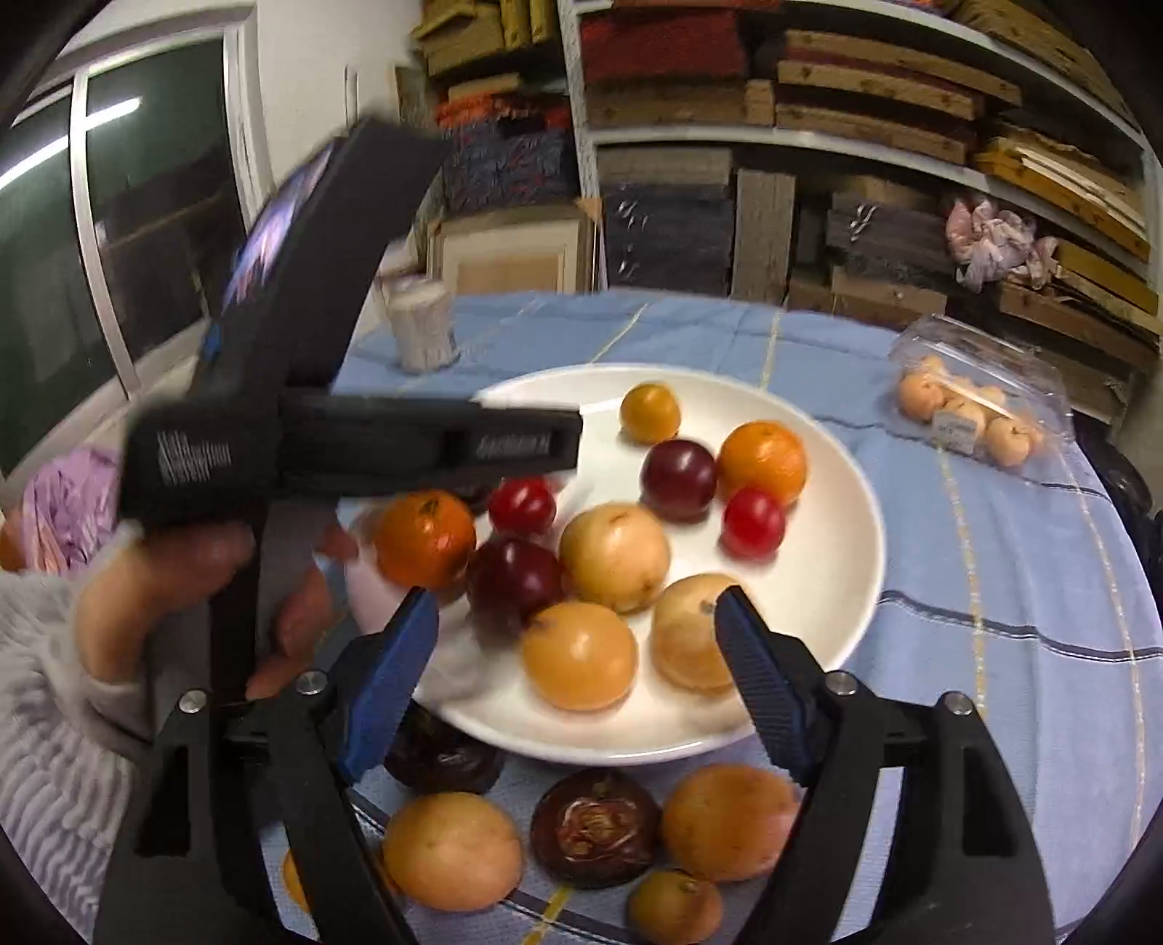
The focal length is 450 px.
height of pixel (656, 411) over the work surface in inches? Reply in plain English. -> Relative to the work surface, the height of pixel (656, 411) is 1.3 in.
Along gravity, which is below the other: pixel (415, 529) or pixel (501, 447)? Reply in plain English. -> Of pixel (415, 529) and pixel (501, 447), pixel (415, 529) is lower.
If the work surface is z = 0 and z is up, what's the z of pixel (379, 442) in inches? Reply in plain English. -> Pixel (379, 442) is 4.9 in above the work surface.
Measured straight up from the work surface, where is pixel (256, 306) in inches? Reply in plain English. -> Pixel (256, 306) is 6.4 in above the work surface.
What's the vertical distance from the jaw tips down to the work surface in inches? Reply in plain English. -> The fingertips are 2.4 in off the work surface.
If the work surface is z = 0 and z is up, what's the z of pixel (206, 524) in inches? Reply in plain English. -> Relative to the work surface, the height of pixel (206, 524) is 5.1 in.
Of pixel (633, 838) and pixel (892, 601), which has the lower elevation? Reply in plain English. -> The one that's lower is pixel (892, 601).
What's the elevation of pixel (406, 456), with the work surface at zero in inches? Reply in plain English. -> Measured up from the work surface, pixel (406, 456) is at 4.7 in.
